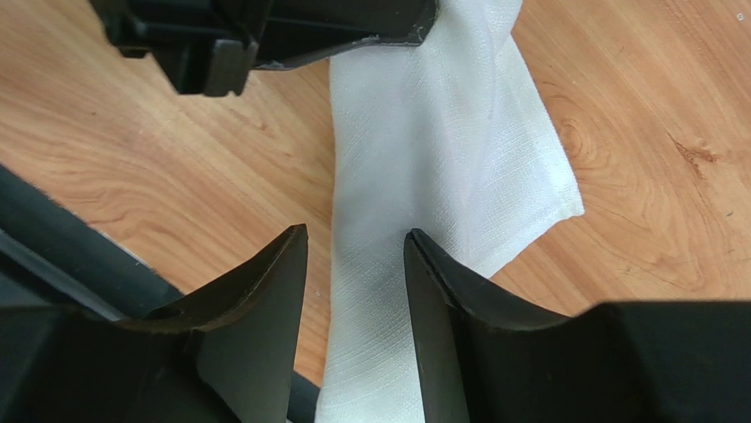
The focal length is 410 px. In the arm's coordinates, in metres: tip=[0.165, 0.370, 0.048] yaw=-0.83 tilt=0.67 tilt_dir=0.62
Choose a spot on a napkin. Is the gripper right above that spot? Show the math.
Napkin: at (434, 153)
Where the gripper would land: (350, 214)
Error right in the picture ≈ 0.036 m
Error up in the picture ≈ 0.026 m
Picture right, in the arm's axes = (cos(yaw), sin(yaw)) = (cos(-0.83), sin(-0.83)) = (0.675, -0.738)
Picture up, in the arm's axes = (-sin(yaw), cos(yaw)) = (0.738, 0.675)
Move = error right × picture right + error up × picture up = 0.036 × (0.675, -0.738) + 0.026 × (0.738, 0.675) = (0.043, -0.009) m
Target = tip + move = (0.165, 0.370) + (0.043, -0.009) = (0.208, 0.361) m
Distance to move = √(0.043² + (-0.009)²) = 0.044 m
Lined up (within 0.02 m)? 0.044 ≥ 0.02, so no
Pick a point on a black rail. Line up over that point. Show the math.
Black rail: at (20, 240)
Where the gripper would land: (350, 214)
Error right in the picture ≈ -0.143 m
Error up in the picture ≈ -0.009 m
Picture right, in the arm's axes = (cos(yaw), sin(yaw)) = (cos(-0.83), sin(-0.83)) = (0.675, -0.738)
Picture up, in the arm's axes = (-sin(yaw), cos(yaw)) = (0.738, 0.675)
Move = error right × picture right + error up × picture up = -0.143 × (0.675, -0.738) + (-0.009) × (0.738, 0.675) = (-0.103, 0.099) m
Target = tip + move = (0.165, 0.370) + (-0.103, 0.099) = (0.062, 0.469) m
Distance to move = √((-0.103)² + 0.099²) = 0.143 m
Lined up before moving (within 0.02 m)? 0.143 ≥ 0.02, so no
